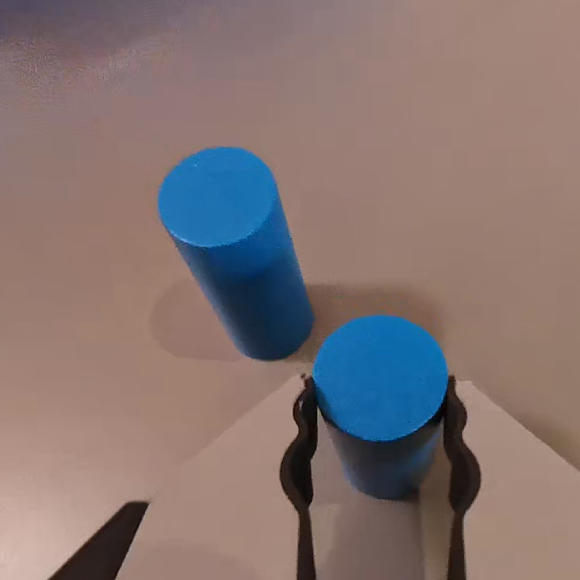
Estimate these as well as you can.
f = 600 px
[INFO] more remote of the point at column 387, row 172 and the free pillar at column 236, row 263: The point at column 387, row 172.
[INFO] d_depth(the point at column 130, row 184, the point at column 46, row 522): 0.067 m.
[INFO] camera range to the point at column 216, row 200: 0.161 m.
[INFO] the free pillar at column 236, row 263 to the point at column 40, row 282 straight line: 0.107 m.
[INFO] 3D dist the point at column 46, row 522 to the point at column 138, row 39: 0.200 m.
[INFO] the point at column 40, row 282 or the point at column 195, row 552 farther away: The point at column 40, row 282.
[INFO] the point at column 138, row 39 observed depth: 0.295 m.
